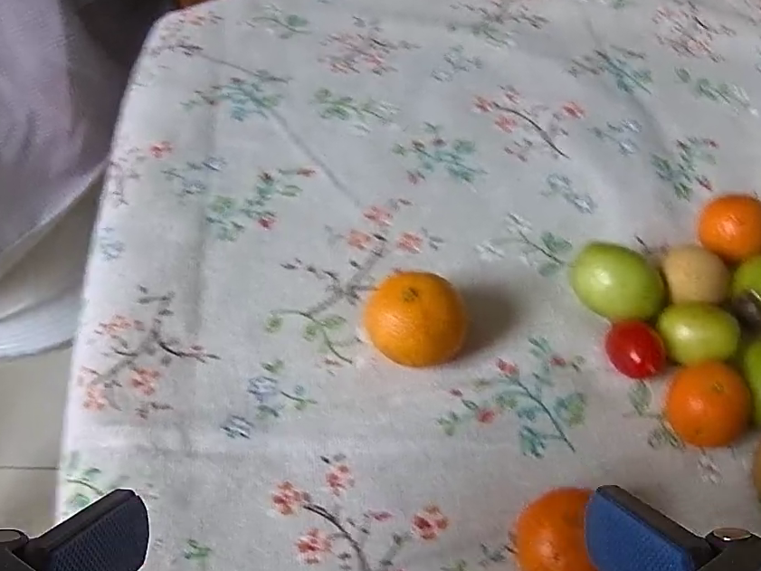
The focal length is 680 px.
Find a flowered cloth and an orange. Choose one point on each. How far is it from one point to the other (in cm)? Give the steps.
Flowered cloth: at (469, 125), depth ≈ 31.3 cm
Orange: at (413, 317), depth ≈ 22.0 cm
Offset across the image ≈ 10.1 cm
Depth offset = 31.3 − 22.0 = 9.3 cm
Straight-line distance = √(offset across the image² + depth offset²) = √(10.1² + 9.3²) = 13.7 cm
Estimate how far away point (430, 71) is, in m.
0.34
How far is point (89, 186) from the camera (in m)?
0.54
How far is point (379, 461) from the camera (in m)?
0.22
